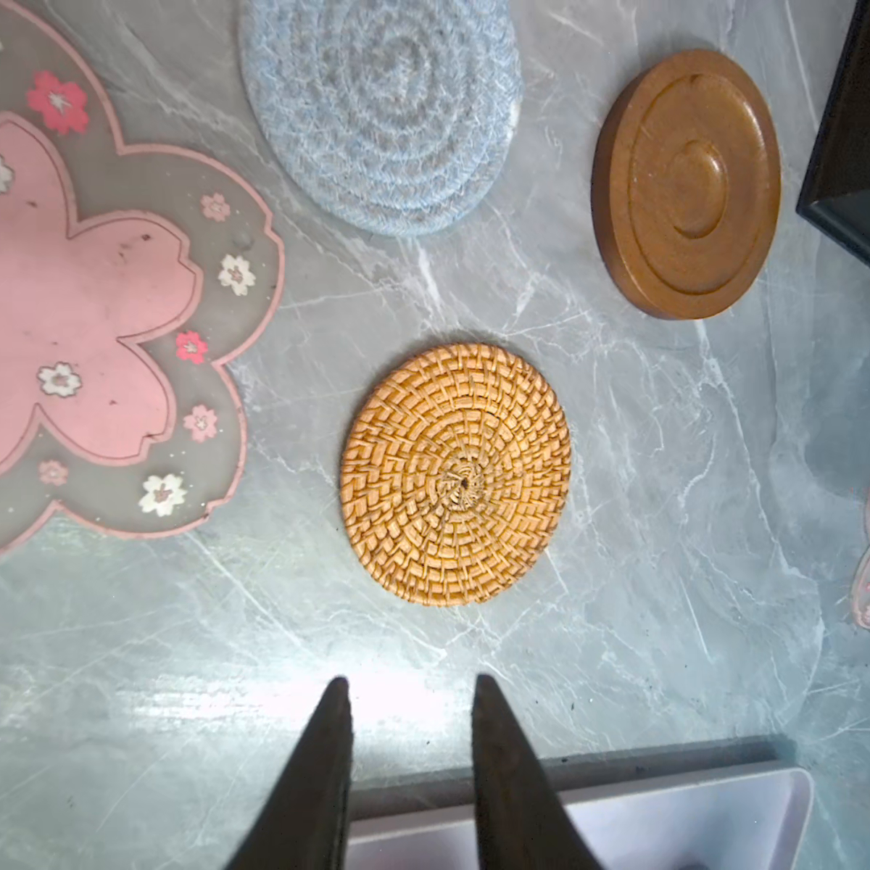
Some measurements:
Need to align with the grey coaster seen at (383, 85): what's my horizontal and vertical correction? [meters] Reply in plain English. Relative to where the gripper currently aims, the grey coaster seen at (383, 85) lies 0.011 meters left and 0.111 meters up.
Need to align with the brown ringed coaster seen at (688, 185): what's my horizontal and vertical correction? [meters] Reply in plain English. Relative to where the gripper currently aims, the brown ringed coaster seen at (688, 185) lies 0.128 meters right and 0.080 meters up.
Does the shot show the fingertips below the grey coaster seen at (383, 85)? Yes.
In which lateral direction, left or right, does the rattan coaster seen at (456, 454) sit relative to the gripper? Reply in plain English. In this image, the rattan coaster seen at (456, 454) sits on the gripper's right.
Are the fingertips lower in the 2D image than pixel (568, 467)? Yes.
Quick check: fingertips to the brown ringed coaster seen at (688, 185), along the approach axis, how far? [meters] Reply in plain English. Along where the gripper points, the separation between its tips and the brown ringed coaster seen at (688, 185) is 0.188 meters.
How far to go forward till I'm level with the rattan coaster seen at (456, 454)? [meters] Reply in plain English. Along where the gripper points, the separation between its tips and the rattan coaster seen at (456, 454) is 0.115 meters.
